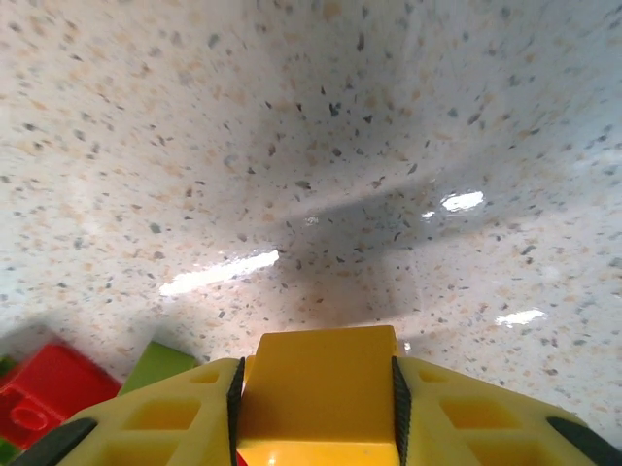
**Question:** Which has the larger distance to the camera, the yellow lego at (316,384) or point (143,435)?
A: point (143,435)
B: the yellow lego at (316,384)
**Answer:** B

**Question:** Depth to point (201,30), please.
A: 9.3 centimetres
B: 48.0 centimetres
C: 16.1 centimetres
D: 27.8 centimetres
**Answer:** A

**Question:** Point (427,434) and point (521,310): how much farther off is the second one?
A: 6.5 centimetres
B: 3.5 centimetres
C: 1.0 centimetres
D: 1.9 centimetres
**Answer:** A

